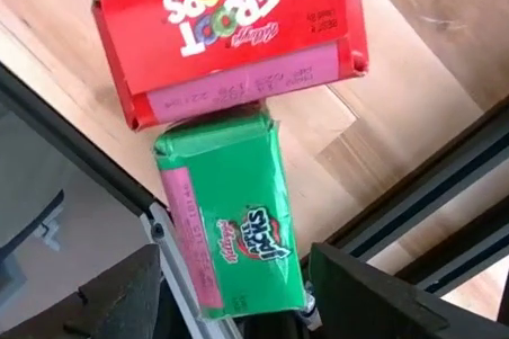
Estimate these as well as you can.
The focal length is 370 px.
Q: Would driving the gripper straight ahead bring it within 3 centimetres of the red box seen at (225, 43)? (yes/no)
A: No
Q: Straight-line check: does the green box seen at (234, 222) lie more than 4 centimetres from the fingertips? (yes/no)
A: No
